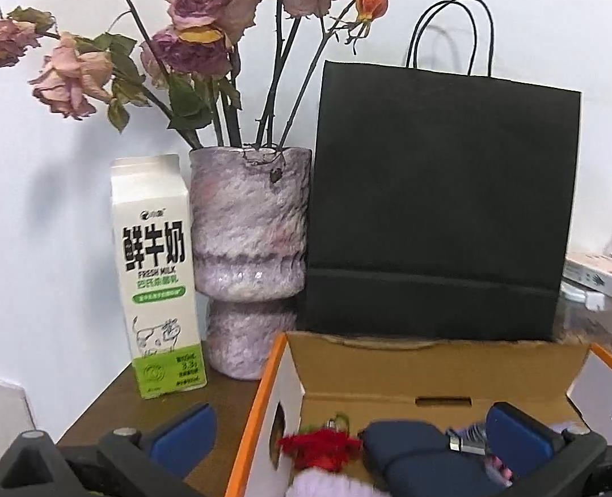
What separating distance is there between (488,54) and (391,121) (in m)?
0.19

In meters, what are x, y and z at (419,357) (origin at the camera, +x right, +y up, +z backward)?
(0.107, -0.102, -0.381)

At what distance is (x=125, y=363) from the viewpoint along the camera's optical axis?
58.8cm

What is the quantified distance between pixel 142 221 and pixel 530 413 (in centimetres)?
41.7

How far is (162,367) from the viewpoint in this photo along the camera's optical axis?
39.1 cm

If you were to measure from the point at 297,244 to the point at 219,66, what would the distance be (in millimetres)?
186

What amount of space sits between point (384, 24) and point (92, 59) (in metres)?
0.33

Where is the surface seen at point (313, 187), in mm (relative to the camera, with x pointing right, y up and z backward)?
(6, 56, -392)

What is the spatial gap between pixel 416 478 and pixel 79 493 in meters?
0.23

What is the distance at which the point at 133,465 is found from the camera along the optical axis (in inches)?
2.96

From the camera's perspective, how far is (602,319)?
366 mm

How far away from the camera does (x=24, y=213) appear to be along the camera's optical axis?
562 millimetres

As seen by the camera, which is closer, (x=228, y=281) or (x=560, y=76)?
(x=228, y=281)

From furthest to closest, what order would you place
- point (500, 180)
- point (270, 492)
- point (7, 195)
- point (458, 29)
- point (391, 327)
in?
point (7, 195) → point (458, 29) → point (391, 327) → point (500, 180) → point (270, 492)

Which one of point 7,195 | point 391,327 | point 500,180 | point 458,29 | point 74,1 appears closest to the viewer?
point 500,180

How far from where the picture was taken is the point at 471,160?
36.4cm

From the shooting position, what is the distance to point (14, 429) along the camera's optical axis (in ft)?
2.16

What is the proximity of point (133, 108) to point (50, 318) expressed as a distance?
354 mm

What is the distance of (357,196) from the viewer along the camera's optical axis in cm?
38.8

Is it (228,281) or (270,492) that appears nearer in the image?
(270,492)

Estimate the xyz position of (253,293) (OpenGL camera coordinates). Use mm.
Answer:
(-49, -42, -397)

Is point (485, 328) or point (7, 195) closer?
point (485, 328)

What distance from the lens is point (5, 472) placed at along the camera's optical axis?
6.5cm
